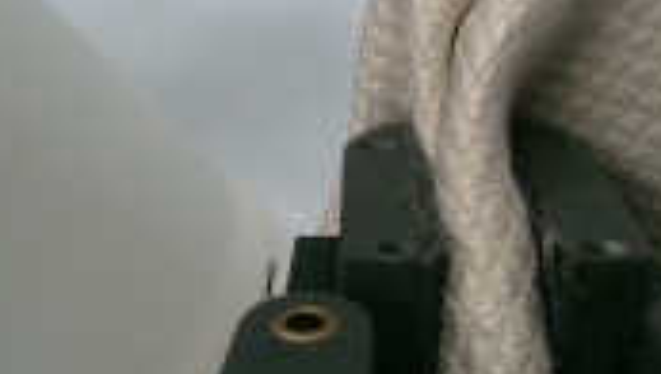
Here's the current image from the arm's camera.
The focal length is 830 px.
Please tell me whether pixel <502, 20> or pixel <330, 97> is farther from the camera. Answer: pixel <330, 97>
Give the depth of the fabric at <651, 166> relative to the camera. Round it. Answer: 10 centimeters
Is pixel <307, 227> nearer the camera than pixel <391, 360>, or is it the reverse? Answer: pixel <391, 360>
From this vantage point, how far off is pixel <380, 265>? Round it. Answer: 8 centimeters
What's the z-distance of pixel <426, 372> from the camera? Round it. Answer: 8 centimeters
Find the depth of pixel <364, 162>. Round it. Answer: 9 centimeters
